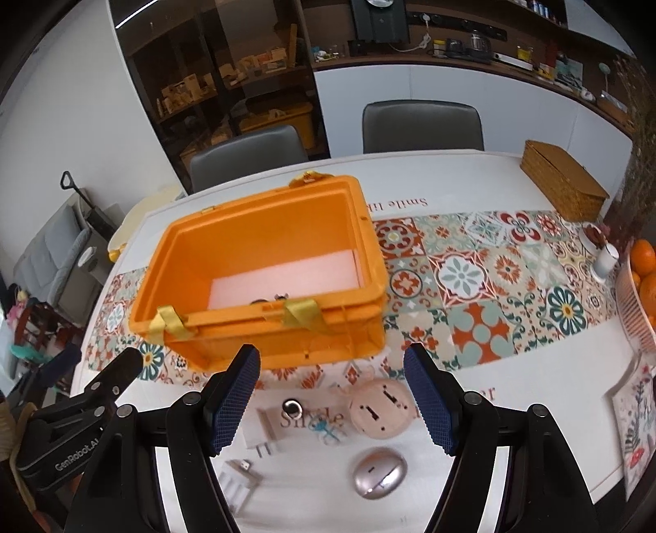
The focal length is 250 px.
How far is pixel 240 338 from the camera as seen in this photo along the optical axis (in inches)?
10.72

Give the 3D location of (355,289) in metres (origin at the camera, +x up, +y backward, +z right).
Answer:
(-0.006, -0.203, 0.019)

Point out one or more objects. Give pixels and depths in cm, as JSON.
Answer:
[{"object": "tiled runner", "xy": [484, 287], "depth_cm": 33.9}]

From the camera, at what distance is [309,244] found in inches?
15.00

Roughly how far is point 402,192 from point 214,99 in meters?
1.112

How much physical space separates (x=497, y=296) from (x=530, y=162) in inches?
18.57

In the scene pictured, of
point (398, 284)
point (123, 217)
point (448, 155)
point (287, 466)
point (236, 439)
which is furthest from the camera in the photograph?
point (123, 217)

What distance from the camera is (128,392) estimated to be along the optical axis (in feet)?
1.051

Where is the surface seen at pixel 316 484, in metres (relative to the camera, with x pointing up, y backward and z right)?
(-0.235, -0.226, -0.018)

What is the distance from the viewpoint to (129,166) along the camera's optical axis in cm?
124.6

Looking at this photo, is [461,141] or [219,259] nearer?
[219,259]

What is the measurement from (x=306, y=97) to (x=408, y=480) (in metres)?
1.676

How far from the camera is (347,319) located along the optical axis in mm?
221

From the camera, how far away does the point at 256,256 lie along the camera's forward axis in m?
0.390

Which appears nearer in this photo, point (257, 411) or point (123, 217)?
point (257, 411)

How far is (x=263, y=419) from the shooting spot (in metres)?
0.267

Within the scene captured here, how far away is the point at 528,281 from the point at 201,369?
1.739 feet

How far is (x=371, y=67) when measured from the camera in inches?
28.60
